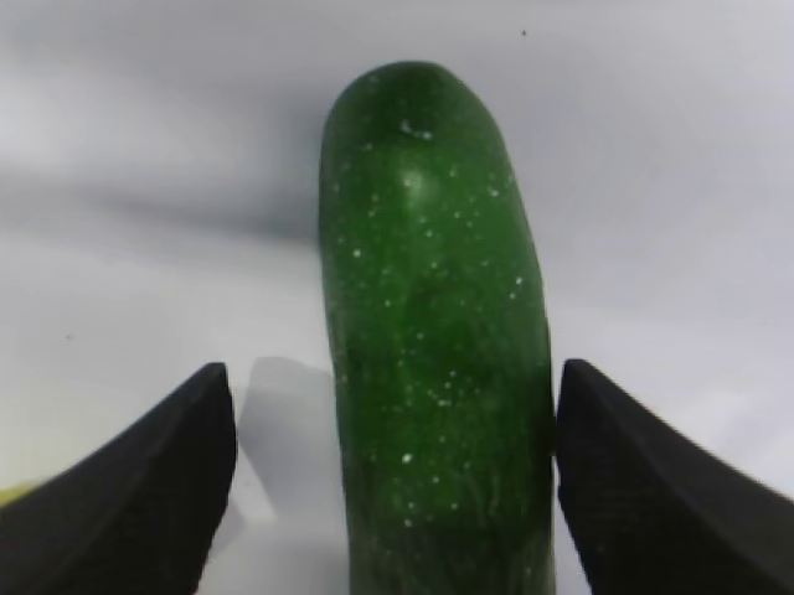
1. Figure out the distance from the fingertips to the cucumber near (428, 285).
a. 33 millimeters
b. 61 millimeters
a. 33 millimeters
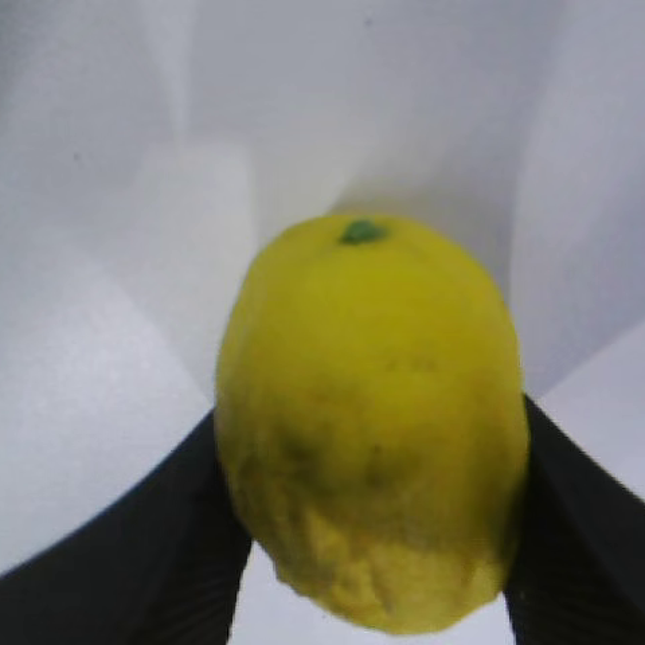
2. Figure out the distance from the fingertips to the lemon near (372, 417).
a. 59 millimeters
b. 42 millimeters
b. 42 millimeters
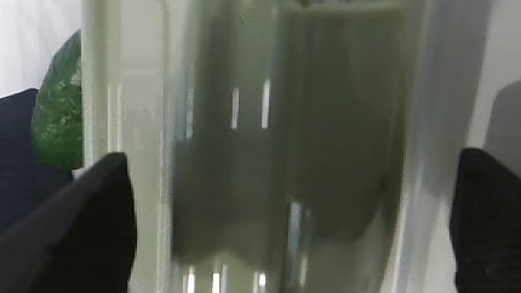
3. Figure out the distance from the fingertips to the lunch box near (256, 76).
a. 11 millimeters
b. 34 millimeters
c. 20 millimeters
b. 34 millimeters
